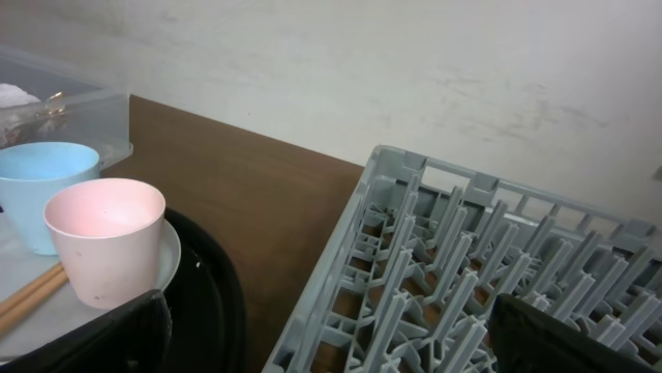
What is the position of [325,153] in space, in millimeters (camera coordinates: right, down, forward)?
(-5, -61, 656)

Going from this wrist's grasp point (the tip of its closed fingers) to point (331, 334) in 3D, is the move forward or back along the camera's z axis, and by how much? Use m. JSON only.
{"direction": "forward", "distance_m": 0.185}

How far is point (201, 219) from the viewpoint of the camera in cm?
40.3

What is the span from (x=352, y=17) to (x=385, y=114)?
6.62 inches

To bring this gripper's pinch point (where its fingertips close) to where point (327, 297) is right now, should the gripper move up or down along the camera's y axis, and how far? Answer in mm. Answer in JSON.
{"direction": "down", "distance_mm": 49}

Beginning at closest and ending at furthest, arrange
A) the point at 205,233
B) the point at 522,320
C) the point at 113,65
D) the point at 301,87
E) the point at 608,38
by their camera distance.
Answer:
the point at 522,320 < the point at 205,233 < the point at 608,38 < the point at 301,87 < the point at 113,65

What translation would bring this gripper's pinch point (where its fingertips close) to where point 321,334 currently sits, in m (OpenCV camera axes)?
(-0.005, 0.088, 0.182)

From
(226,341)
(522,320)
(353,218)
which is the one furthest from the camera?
(353,218)

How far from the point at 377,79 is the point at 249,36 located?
0.805 ft

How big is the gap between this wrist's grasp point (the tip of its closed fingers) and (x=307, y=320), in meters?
0.10

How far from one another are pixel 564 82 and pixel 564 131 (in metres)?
0.07

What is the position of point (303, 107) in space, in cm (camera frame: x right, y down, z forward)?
(-4.6, -14.6, 63.1)

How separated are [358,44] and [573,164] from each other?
1.316 ft

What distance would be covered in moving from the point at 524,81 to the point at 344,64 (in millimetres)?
285

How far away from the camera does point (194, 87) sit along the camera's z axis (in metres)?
0.68

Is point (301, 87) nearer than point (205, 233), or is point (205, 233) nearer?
point (205, 233)

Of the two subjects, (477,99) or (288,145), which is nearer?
(477,99)

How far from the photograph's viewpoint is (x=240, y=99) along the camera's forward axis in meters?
0.66

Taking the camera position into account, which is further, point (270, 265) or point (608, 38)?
point (608, 38)

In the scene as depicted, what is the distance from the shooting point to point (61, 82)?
0.48 metres

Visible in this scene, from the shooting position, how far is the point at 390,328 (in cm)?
23.5

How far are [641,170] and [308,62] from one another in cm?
56.1

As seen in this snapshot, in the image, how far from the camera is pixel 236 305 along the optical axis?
27.2 cm

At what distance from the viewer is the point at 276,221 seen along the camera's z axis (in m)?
0.43

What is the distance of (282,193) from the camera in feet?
1.63

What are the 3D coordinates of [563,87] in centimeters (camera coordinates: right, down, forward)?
(35.4, -14.7, 50.0)

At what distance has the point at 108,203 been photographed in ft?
0.87
